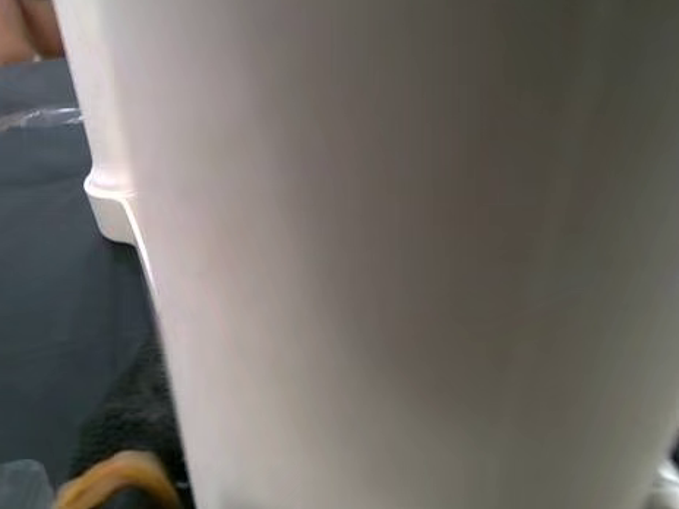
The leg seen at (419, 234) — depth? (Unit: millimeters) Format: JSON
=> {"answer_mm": 49}
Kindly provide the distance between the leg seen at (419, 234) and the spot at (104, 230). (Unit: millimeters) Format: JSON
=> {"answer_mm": 364}
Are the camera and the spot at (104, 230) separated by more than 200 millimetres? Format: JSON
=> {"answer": true}
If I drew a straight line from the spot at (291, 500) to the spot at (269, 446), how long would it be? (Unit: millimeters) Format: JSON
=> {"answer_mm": 8}
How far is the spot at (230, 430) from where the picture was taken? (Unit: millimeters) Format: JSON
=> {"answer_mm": 64}
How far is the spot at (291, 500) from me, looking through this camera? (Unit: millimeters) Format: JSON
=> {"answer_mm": 65}
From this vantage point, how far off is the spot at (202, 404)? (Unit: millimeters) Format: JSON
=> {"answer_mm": 65}
